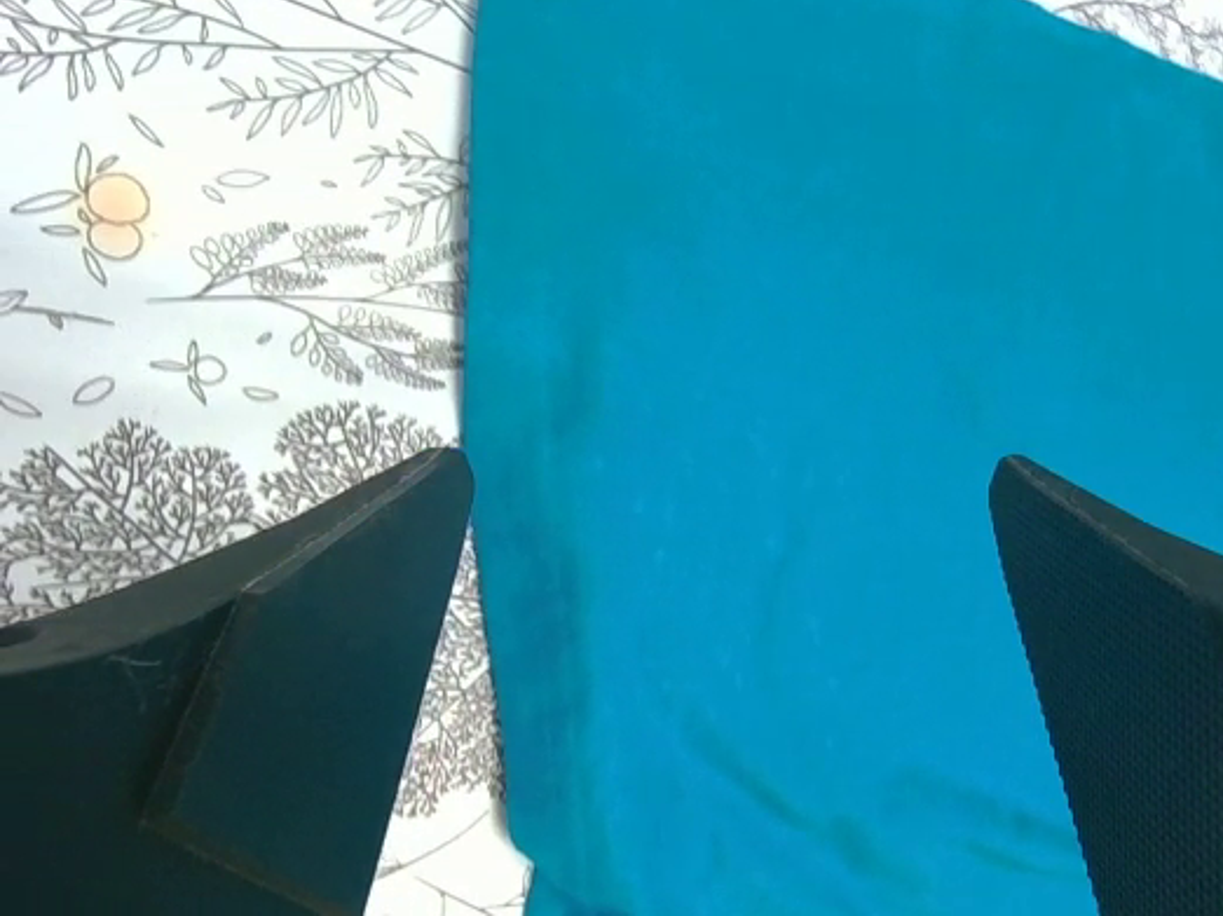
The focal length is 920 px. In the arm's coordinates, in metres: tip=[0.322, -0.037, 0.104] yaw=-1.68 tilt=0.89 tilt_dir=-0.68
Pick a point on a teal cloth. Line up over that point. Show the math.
Teal cloth: at (839, 230)
Spot straight below the gripper: (527, 386)
Gap right in the image ≈ 0.094 m
Gap up in the image ≈ 0.035 m
Image right, in the arm's axes = (cos(yaw), sin(yaw)) = (cos(-1.68), sin(-1.68)) = (-0.109, -0.994)
Image up, in the arm's axes = (-sin(yaw), cos(yaw)) = (0.994, -0.109)
Move = gap right × image right + gap up × image up = 0.094 × (-0.109, -0.994) + 0.035 × (0.994, -0.109) = (0.025, -0.097) m
New position = tip + move = (0.322, -0.037) + (0.025, -0.097) = (0.347, -0.134) m
Length of the move = √(0.025² + (-0.097)²) = 0.100 m
Lined up before the move (within 0.02 m)? 0.100 ≥ 0.02, so no
